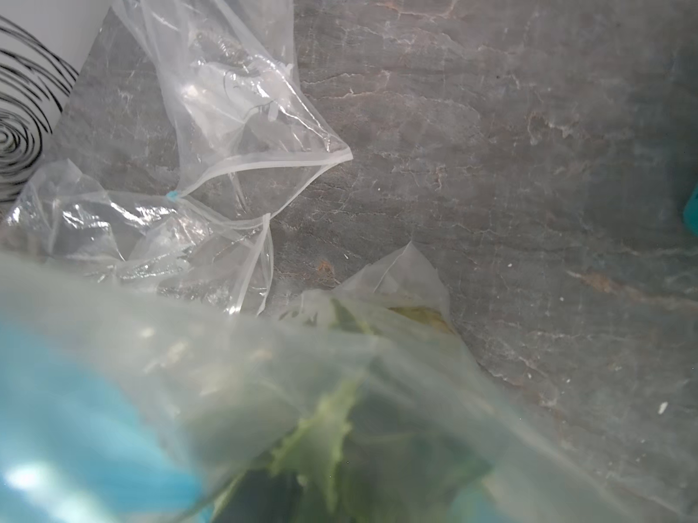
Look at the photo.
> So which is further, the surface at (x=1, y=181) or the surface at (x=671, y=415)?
surface at (x=1, y=181)
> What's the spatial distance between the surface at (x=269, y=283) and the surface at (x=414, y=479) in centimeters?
27.3
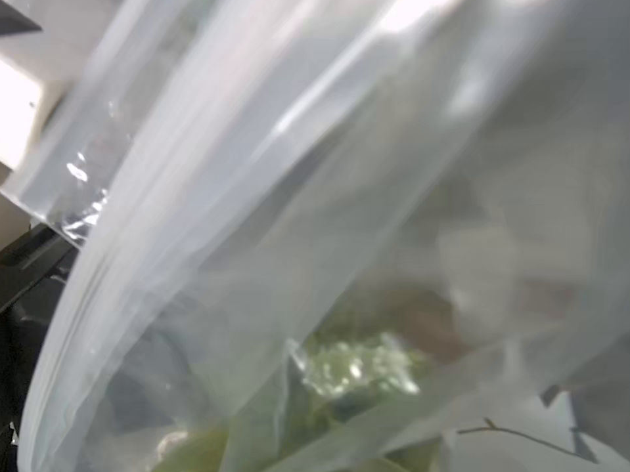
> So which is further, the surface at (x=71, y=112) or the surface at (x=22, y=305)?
surface at (x=22, y=305)
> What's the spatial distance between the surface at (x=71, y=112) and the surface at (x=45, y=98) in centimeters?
0.7
